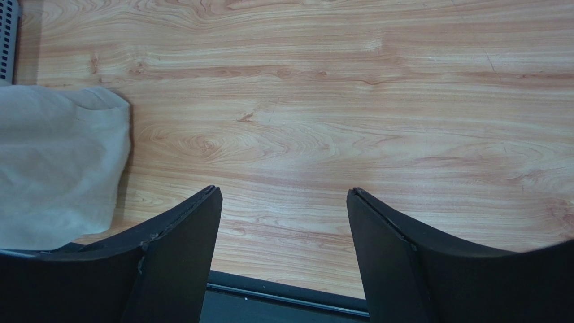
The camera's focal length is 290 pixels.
How far into the scene is the spot at pixel (188, 102), counting from the camera? No need to be exact.
402 millimeters
What's the distance between the spot at pixel (367, 200) and the spot at pixel (45, 16)? No need to be exact.
631 millimeters
how far apart the spot at pixel (188, 102) and the spot at pixel (250, 273)
No need to be exact.
244 millimeters
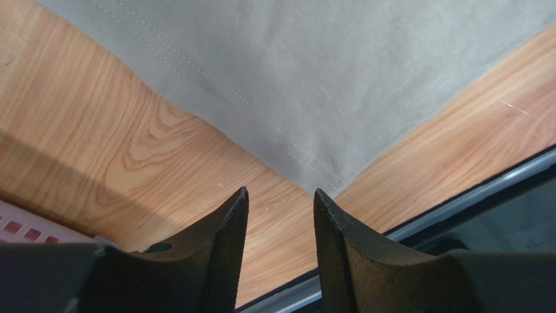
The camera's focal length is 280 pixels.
How far into the scene is the spot at pixel (365, 229), counting from the camera? No need to be exact.
93 millimeters
What's the distance between the spot at pixel (468, 213) and the spot at pixel (329, 64)? No need to be exact.
159 millimeters
how far apart the spot at pixel (152, 57) and the spot at pixel (365, 229)
No need to be exact.
116 millimeters
